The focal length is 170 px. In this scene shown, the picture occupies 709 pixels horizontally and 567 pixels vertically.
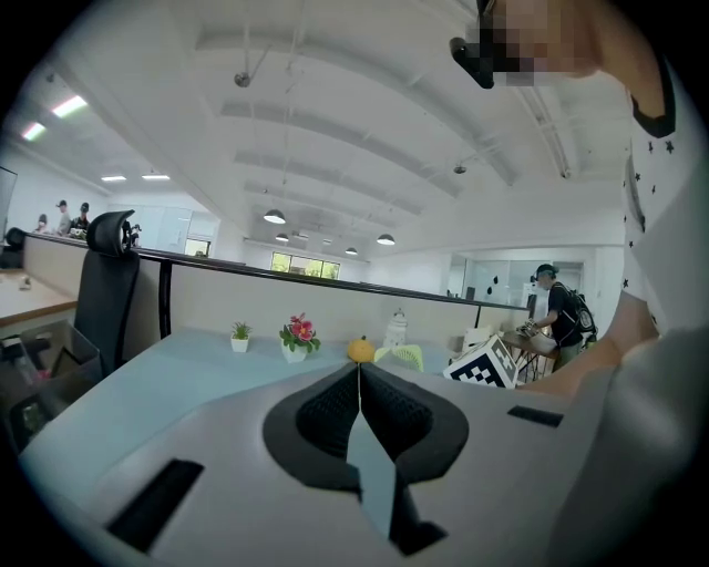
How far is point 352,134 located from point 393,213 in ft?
9.677

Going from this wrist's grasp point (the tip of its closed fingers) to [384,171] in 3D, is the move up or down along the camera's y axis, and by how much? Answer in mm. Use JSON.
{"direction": "up", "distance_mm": 2641}

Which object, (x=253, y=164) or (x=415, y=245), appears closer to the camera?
(x=253, y=164)

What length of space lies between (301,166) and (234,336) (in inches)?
175.27

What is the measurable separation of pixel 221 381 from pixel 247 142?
447.0 cm

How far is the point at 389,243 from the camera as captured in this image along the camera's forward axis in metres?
4.547

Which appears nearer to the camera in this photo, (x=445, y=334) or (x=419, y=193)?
(x=445, y=334)

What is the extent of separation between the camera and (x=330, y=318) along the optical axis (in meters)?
0.685

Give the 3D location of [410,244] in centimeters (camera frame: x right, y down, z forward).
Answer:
(190.6, -130.4, 555.8)

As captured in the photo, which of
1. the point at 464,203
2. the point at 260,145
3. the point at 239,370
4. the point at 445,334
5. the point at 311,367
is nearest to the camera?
the point at 239,370

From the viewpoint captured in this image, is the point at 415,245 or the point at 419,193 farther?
the point at 415,245

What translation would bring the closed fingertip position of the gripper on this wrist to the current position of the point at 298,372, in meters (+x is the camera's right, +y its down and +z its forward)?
(-0.165, 0.199, 0.306)

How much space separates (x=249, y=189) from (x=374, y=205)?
3.821 m

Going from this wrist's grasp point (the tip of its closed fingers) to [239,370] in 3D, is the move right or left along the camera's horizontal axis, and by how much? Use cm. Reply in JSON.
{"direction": "left", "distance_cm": 30.8}

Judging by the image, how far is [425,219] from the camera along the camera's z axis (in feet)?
16.345

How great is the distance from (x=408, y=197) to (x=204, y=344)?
510.6 cm

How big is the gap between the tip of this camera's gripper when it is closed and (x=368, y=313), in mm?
648

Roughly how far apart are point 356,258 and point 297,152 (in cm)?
427.2

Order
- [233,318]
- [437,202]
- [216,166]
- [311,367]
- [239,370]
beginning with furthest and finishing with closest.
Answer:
[437,202], [216,166], [233,318], [311,367], [239,370]

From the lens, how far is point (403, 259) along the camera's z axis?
574.5cm

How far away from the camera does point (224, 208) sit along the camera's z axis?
3.392m

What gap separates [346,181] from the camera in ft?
13.219

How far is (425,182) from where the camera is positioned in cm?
348.1

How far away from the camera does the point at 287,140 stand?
8.702 feet

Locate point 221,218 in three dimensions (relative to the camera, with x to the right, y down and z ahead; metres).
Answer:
(-3.614, -1.700, 3.632)

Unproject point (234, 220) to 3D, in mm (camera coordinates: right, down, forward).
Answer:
(-3610, -1818, 4193)

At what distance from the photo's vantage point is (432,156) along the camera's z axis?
2769 mm
